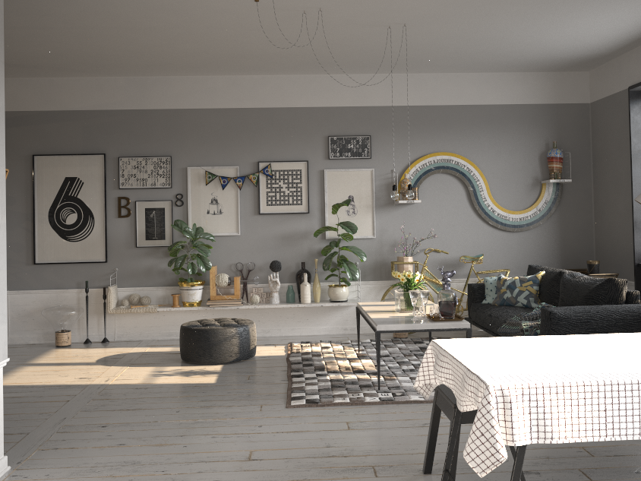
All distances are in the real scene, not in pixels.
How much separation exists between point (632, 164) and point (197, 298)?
15.8 feet

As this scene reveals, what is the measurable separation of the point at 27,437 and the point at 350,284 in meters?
3.98

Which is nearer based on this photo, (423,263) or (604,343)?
(604,343)

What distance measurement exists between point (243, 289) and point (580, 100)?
14.9 ft

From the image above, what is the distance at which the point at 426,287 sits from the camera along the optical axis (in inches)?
300

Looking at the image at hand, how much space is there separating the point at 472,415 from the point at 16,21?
4.75 meters

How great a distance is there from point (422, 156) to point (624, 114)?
2191mm

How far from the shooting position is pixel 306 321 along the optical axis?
7.77m

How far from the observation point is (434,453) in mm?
3462

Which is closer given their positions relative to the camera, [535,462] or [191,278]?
[535,462]

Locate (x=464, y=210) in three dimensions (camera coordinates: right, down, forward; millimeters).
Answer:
(1679, -347, 7831)

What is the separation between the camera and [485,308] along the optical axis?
684cm

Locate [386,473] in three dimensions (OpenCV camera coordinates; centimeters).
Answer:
(34, 119, 350)

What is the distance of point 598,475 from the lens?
3412 mm

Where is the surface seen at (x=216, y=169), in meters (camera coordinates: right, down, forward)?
(-1.19, -0.82, 7.65)

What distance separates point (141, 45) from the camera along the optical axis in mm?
6296

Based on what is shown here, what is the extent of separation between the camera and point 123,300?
24.7 feet

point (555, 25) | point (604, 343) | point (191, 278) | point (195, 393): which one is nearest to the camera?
point (604, 343)

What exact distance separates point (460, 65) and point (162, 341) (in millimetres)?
4524

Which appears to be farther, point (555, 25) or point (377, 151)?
point (377, 151)

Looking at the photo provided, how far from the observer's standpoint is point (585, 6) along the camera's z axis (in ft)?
17.7

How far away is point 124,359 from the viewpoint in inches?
259

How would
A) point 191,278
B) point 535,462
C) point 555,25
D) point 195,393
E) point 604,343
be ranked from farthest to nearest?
point 191,278 > point 555,25 > point 195,393 > point 535,462 > point 604,343
